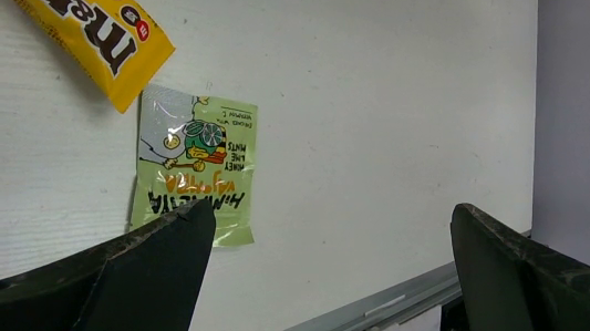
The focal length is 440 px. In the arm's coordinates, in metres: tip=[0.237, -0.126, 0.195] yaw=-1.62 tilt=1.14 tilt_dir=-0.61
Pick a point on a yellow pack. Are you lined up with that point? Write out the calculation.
Yellow pack: at (82, 3)
Spot straight below the gripper: (119, 187)
Error right in the picture ≈ -0.030 m
Error up in the picture ≈ 0.100 m
Picture right, in the arm's axes = (cos(yaw), sin(yaw)) = (cos(-1.62), sin(-1.62)) = (-0.049, -0.999)
Picture up, in the arm's axes = (-sin(yaw), cos(yaw)) = (0.999, -0.049)
Move = error right × picture right + error up × picture up = -0.030 × (-0.049, -0.999) + 0.100 × (0.999, -0.049) = (0.101, 0.025) m
Goal = tip + move = (0.237, -0.126) + (0.101, 0.025) = (0.338, -0.101) m
Distance to move = √(0.101² + 0.025²) = 0.104 m
Lined up (within 0.02 m)? 0.104 ≥ 0.02, so no
